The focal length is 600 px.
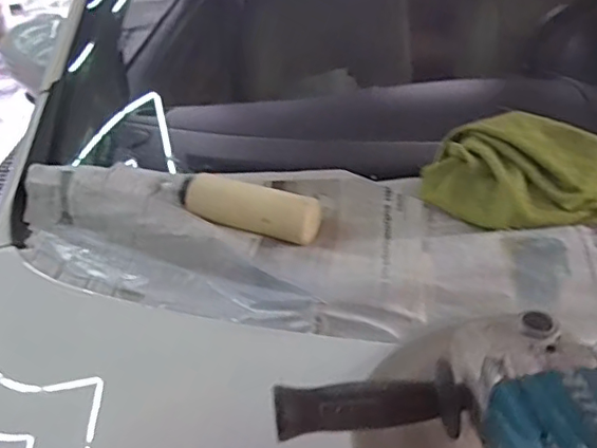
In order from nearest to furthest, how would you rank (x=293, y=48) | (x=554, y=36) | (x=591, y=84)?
(x=591, y=84) < (x=554, y=36) < (x=293, y=48)

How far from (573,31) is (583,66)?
163mm

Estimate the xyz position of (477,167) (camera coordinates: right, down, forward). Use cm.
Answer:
(18.9, -6.0, 65.1)

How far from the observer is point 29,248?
745 millimetres

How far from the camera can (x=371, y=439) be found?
0.472 meters

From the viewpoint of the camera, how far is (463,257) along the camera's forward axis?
0.614 meters

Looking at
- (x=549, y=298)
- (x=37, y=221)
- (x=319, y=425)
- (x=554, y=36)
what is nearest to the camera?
(x=319, y=425)

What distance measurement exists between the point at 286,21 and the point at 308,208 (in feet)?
4.282

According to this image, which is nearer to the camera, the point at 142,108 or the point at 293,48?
the point at 142,108

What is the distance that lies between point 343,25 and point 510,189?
1330 mm

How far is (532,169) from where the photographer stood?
0.633m

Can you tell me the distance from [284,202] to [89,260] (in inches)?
10.20

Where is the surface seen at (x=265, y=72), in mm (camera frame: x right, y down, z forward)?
(-101, -468, 1856)

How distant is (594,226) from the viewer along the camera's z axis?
614 millimetres

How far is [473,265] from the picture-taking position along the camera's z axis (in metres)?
0.603

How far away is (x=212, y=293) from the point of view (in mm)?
653

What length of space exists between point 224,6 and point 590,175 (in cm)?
151.2

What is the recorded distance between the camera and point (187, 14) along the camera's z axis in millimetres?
1663

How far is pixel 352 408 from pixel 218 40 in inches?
67.06

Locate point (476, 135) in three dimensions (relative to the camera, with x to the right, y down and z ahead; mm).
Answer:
(192, -95, 662)

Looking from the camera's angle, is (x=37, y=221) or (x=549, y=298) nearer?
(x=549, y=298)

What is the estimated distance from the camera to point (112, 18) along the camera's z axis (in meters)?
1.202

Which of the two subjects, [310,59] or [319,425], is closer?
[319,425]
